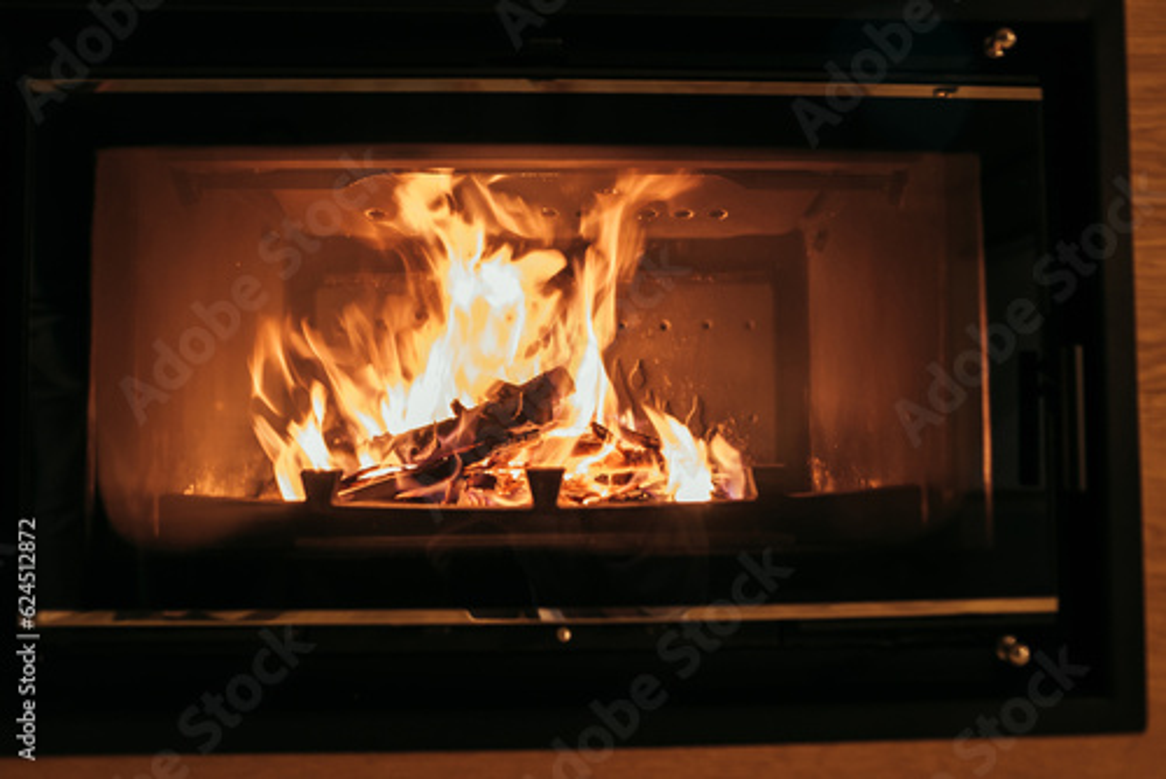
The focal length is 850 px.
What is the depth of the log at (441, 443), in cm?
85.4
